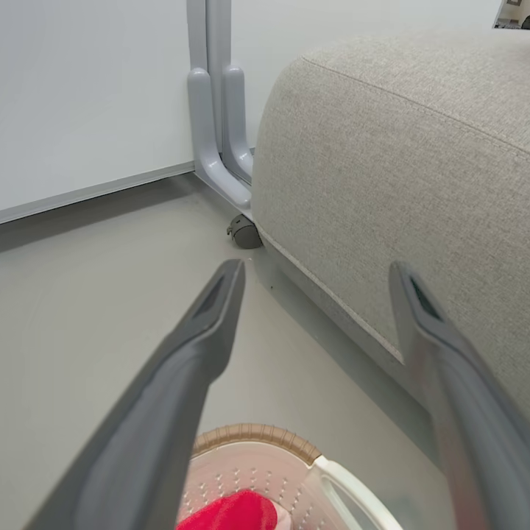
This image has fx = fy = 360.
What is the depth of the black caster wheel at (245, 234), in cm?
60.3
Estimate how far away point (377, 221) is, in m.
0.315
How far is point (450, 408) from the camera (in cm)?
6.6
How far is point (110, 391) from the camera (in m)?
0.407
